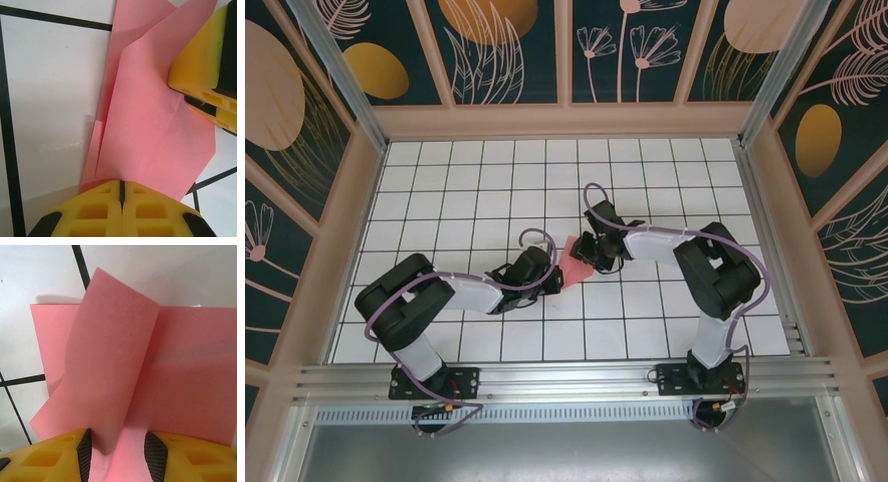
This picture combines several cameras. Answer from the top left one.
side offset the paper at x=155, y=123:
Right by 19 mm
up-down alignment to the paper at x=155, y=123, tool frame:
Up by 21 mm
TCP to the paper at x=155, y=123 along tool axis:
30 mm
